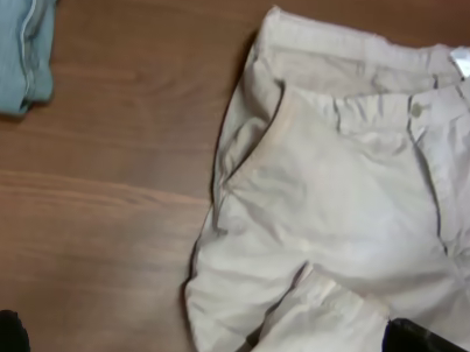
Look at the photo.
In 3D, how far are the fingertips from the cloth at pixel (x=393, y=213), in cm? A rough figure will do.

approximately 33 cm

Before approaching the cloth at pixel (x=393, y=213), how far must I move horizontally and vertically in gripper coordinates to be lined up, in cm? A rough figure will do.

19 cm to the right, then 11 cm down

